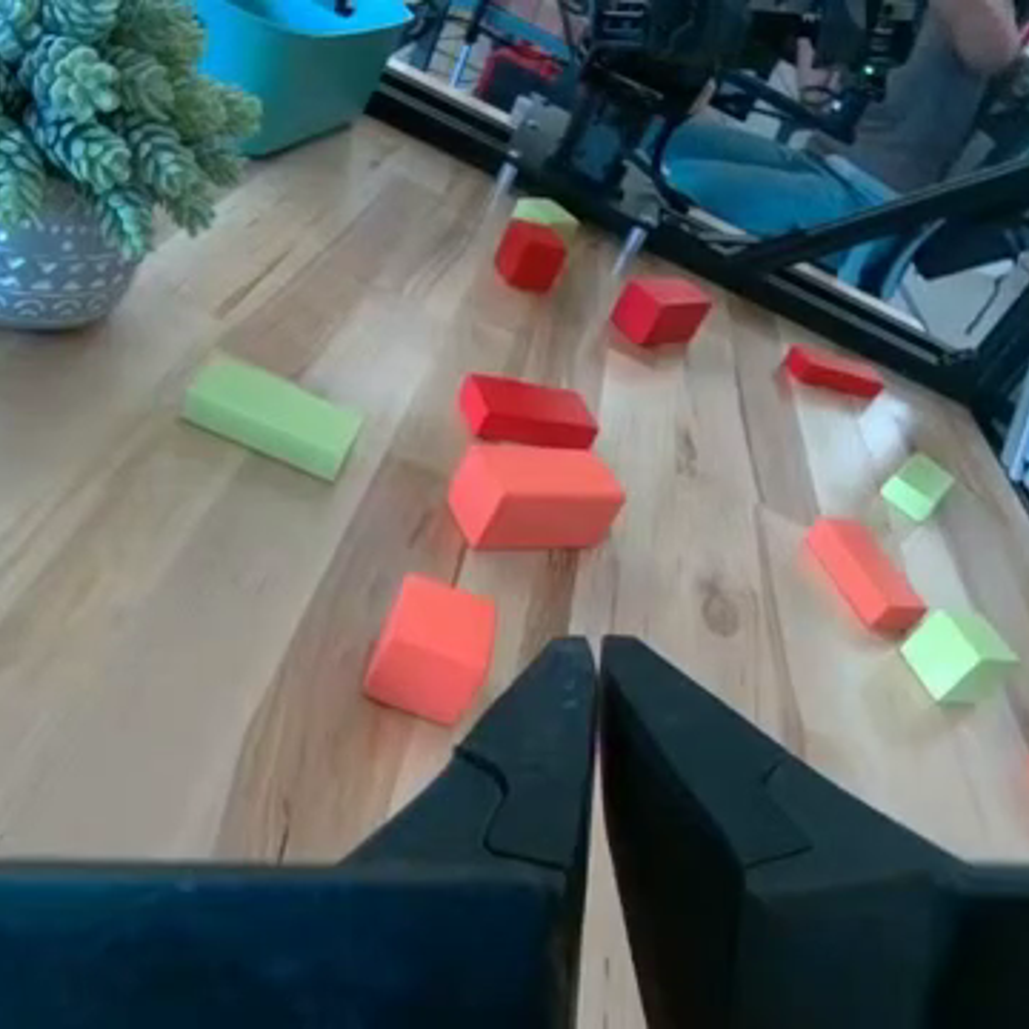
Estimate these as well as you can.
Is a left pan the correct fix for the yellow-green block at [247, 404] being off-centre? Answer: yes
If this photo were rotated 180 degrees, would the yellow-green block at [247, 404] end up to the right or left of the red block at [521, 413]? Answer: right
